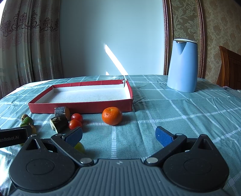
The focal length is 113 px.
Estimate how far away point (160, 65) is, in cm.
101.7
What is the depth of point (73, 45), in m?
1.133
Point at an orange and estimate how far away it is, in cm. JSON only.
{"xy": [112, 115], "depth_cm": 23.2}
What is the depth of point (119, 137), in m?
0.204
